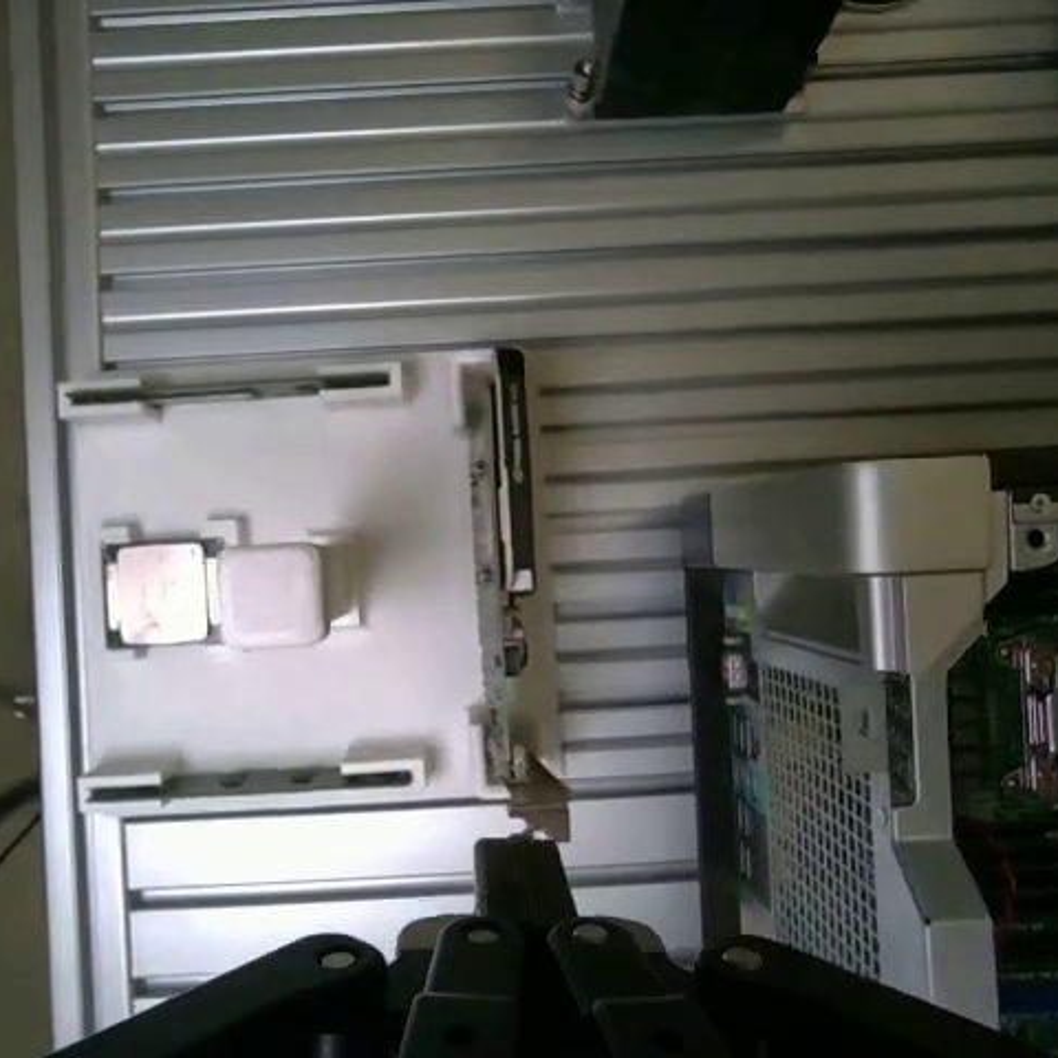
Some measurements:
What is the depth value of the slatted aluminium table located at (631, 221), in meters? The slatted aluminium table located at (631, 221) sits about 0.393 meters away.
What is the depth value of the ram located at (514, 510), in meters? The ram located at (514, 510) sits about 0.311 meters away.
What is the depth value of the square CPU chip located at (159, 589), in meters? The square CPU chip located at (159, 589) sits about 0.370 meters away.
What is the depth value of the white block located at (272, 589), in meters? The white block located at (272, 589) sits about 0.239 meters away.
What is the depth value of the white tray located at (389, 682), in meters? The white tray located at (389, 682) sits about 0.380 meters away.
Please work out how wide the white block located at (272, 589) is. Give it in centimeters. 2.9 centimeters, roughly.
